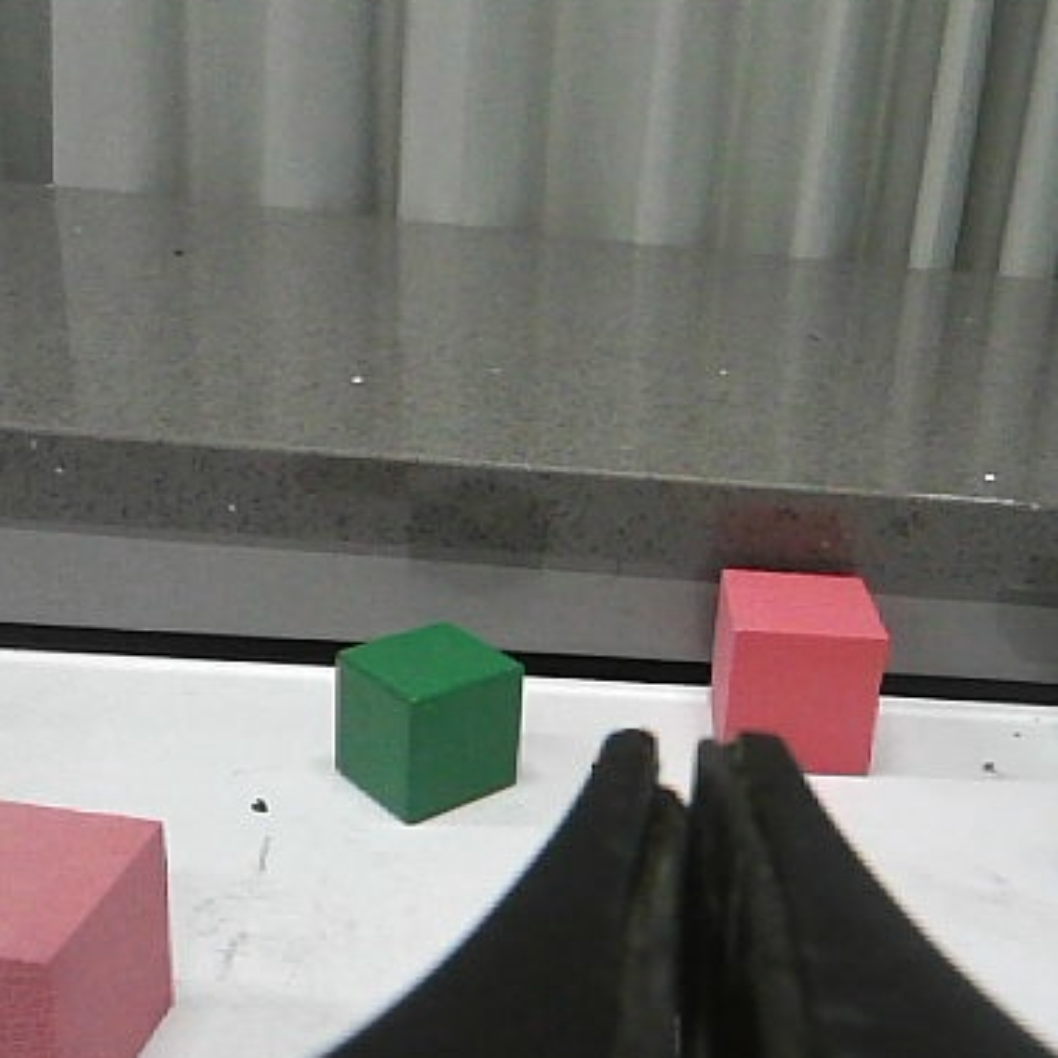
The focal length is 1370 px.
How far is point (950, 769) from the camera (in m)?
0.551
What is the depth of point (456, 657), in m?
0.496
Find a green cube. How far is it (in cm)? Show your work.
Position in the image: (422, 696)
Edge pixels: (423, 820), (433, 627)
Apparent size = √((433 - 423)² + (820 - 627)²) = 193 px
Real size ≈ 7.0 cm
Distance from the camera = focal length × real size / apparent size = 1370 × 7.0 / 193 = 49.7 cm
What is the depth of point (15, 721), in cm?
52.0
